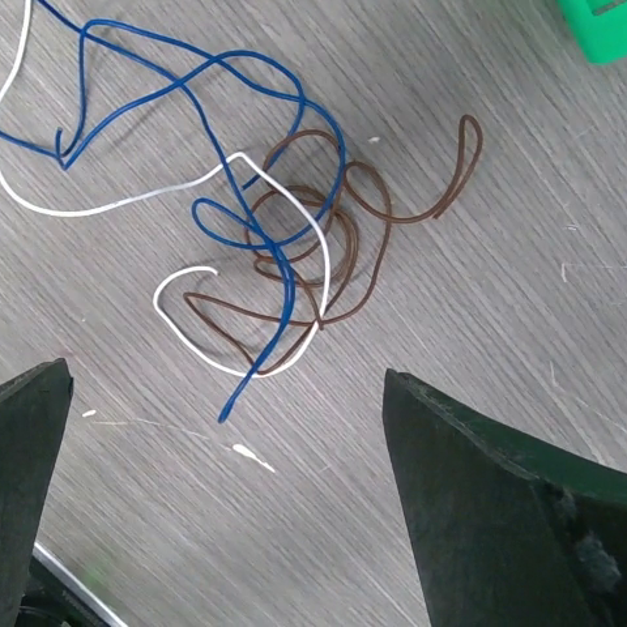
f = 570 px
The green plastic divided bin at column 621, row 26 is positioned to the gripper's right.
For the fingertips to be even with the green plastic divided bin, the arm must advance 0.091 metres.
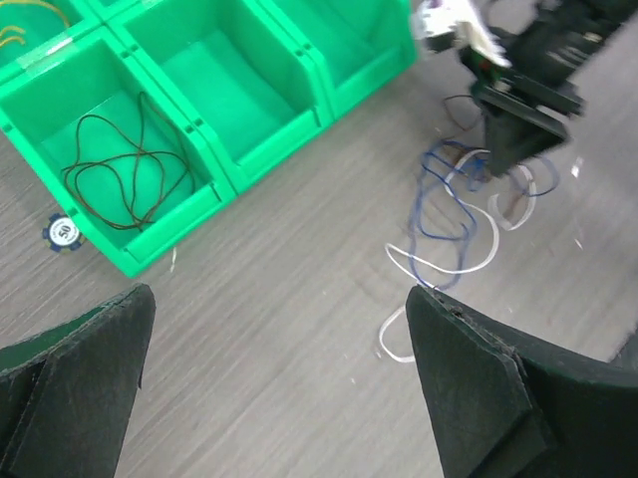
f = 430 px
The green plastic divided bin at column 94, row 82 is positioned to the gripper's left.
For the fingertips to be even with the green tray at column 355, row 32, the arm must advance 0.409 metres.
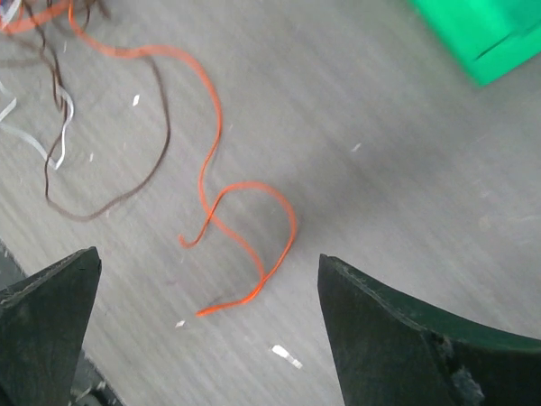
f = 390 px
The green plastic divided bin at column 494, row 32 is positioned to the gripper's right.
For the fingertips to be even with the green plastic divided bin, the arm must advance 0.127 metres.
